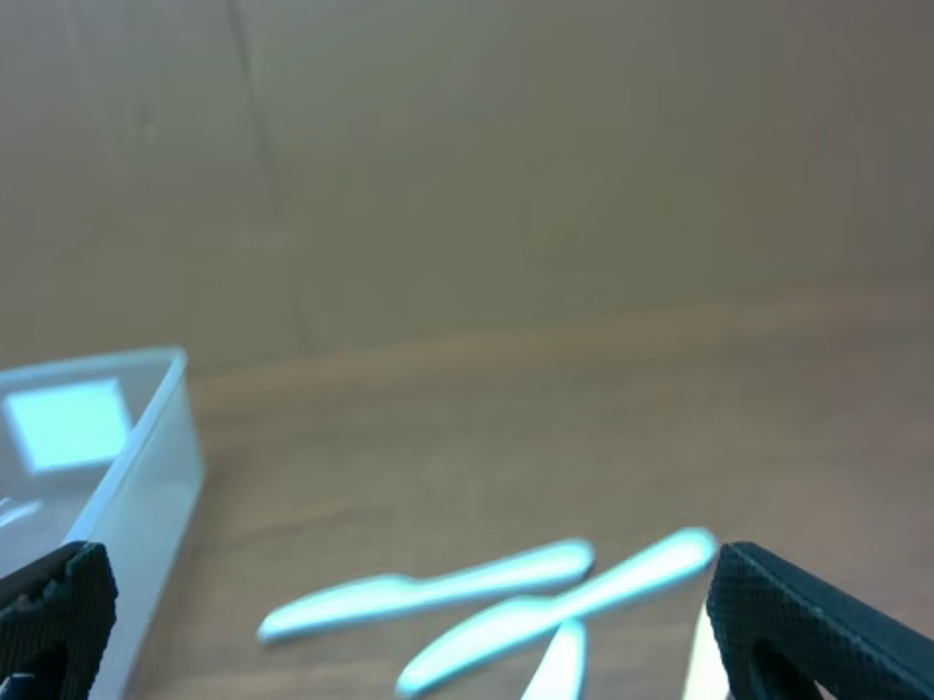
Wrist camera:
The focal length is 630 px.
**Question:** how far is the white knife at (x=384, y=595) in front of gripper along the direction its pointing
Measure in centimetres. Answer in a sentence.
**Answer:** The axial distance from the jaws to the white knife at (x=384, y=595) is 17.8 centimeters.

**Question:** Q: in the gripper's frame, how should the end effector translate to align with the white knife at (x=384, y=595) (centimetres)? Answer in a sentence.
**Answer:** Pointing the fingers straight at the white knife at (x=384, y=595) calls for a shift of 1.1 centimeters left and 18.8 centimeters down.

